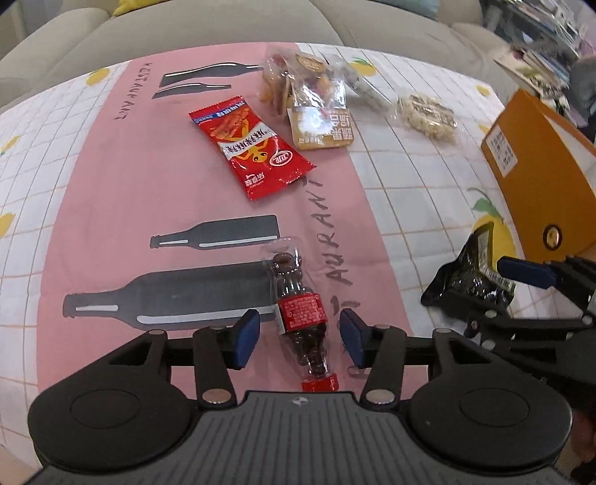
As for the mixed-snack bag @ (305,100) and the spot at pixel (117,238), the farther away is the mixed-snack bag @ (305,100).
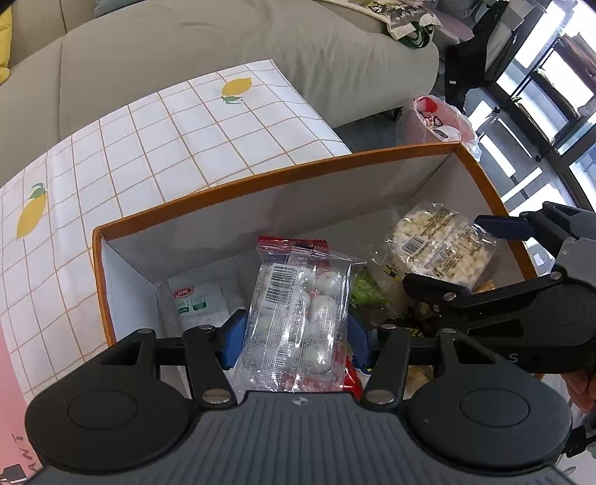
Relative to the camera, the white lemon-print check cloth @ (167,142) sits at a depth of 29.6 cm.
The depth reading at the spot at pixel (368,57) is 54.8 cm.
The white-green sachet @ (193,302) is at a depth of 21.5 cm.
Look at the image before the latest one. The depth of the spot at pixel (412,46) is 48.3 cm.
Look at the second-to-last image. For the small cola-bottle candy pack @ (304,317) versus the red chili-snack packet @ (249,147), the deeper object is the red chili-snack packet.
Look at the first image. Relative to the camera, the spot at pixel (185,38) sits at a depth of 37.6 cm.
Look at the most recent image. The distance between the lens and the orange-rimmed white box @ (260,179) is 15.9 cm.
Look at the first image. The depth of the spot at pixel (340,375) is 16.6 cm.
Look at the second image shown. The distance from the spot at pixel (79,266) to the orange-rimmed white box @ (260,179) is 22.3 cm.
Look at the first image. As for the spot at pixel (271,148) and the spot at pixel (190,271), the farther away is the spot at pixel (271,148).
